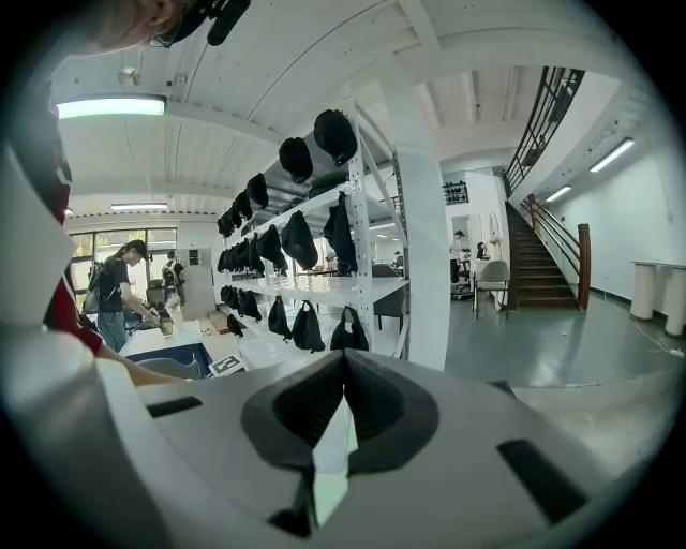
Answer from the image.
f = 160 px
How far back from the lens is point 354,156 in centimetres? Round it. Number only.
Answer: 52
Okay, how far behind point 306,292 does point 281,298 sit in centimetres? Round it. Number only.
Answer: 13
how far is point 480,308 from point 396,353 in real life
(Unit: centimetres) Round it. Number only.
Answer: 229
